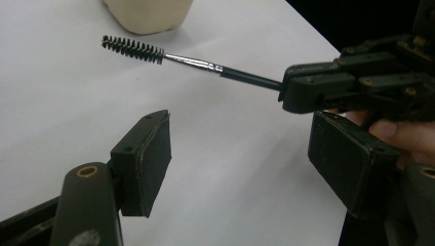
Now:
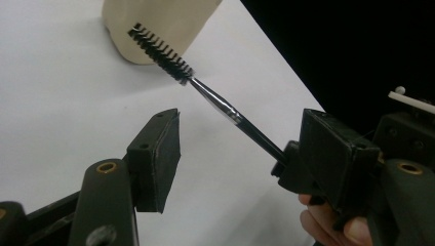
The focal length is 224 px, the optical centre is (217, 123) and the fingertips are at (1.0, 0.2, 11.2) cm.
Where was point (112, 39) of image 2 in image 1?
[111, 12]
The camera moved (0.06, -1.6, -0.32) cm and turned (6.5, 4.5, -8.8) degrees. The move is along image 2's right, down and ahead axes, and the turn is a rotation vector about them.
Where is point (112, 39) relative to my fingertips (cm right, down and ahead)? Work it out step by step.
In image 1: (111, 12)
Lens distortion: small
With the camera's turn undone = (111, 12) rotated by (-6.5, -4.5, 8.8) degrees = (111, 23)
Parallax in y = 23 - 39 = -16 px
Pixels from centre = 23 - 123 = -100 px
Depth = (focal length · move down - pixels from centre · move ahead) / parallax = (224 · (-1.6) - (-100) · (-0.32)) / (-16) = (-358.4 - 32) / (-16) = -390.4 / (-16) = 24.4 cm
Right of the camera ≈ -11.6 cm
Down from the camera ≈ -9.2 cm
Offset = (right, down, depth) - fingertips = (-11.6, -9.2, 24.4) - (1.0, 0.2, 11.2) = (-12.6, -9.4, 13.2) cm
Would the fingertips close on that exact spot? no
